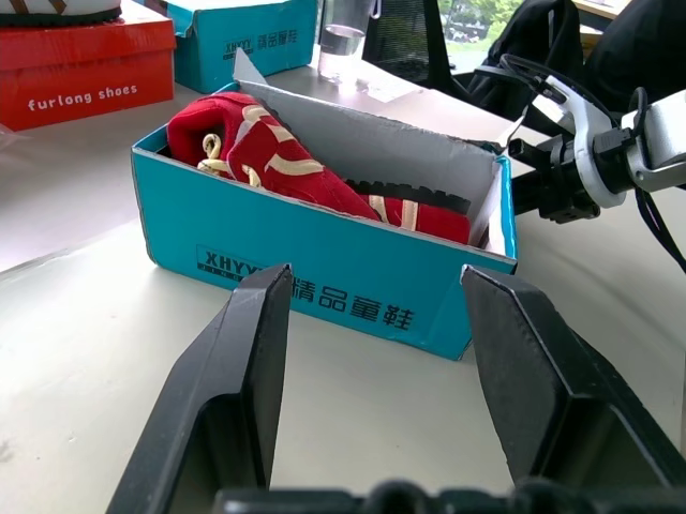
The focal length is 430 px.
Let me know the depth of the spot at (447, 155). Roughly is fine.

0.29 metres.

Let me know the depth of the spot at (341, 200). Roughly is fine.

0.23 metres.

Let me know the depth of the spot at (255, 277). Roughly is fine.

0.09 metres.

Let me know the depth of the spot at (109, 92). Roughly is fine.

0.38 metres.

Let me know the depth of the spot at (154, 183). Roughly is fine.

0.22 metres.

